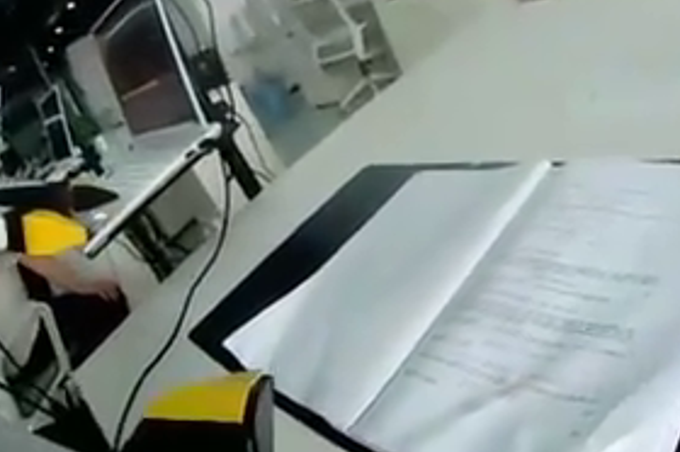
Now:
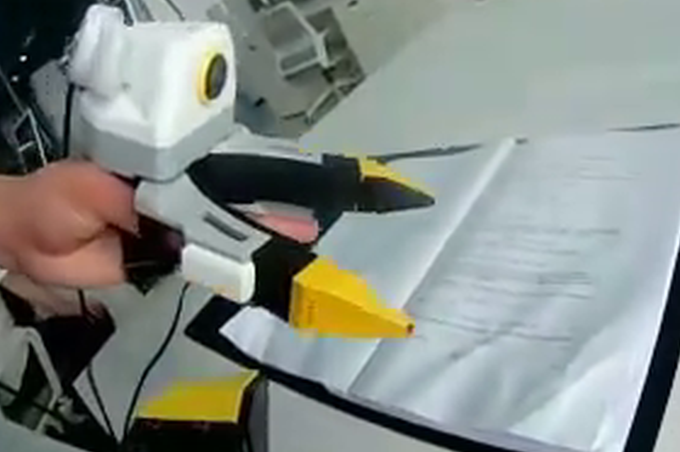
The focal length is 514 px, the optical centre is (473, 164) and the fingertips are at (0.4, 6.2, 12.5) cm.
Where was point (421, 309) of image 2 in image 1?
[435, 348]
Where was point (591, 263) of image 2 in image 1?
[624, 314]
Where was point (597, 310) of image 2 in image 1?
[627, 370]
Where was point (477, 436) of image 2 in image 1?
out of view
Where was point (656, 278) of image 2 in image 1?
out of view
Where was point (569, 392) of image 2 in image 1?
out of view
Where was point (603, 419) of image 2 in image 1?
out of view
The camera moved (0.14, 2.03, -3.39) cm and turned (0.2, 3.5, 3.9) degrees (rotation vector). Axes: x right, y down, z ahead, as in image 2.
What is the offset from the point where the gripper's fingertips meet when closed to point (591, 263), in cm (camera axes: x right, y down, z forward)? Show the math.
Match in image 1: (624, 314)
Lens distortion: too large to triangulate
Depth by eye ≈ 33.2 cm
Right of the camera ≈ 7.8 cm
Down from the camera ≈ 6.6 cm
Offset = (right, down, depth) - fingertips = (7.8, 6.6, 33.2) - (0.4, 6.2, 12.5) = (7.4, 0.4, 20.7) cm
If I closed now, would that point be between the fingertips? no
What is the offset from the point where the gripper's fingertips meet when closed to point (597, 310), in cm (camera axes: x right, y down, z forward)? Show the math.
Match in image 1: (627, 370)
Lens distortion: too large to triangulate
Depth by eye ≈ 29.1 cm
Right of the camera ≈ 7.4 cm
Down from the camera ≈ 8.7 cm
Offset = (right, down, depth) - fingertips = (7.4, 8.7, 29.1) - (0.4, 6.2, 12.5) = (7.0, 2.5, 16.6) cm
If I closed now, would that point be between the fingertips? no
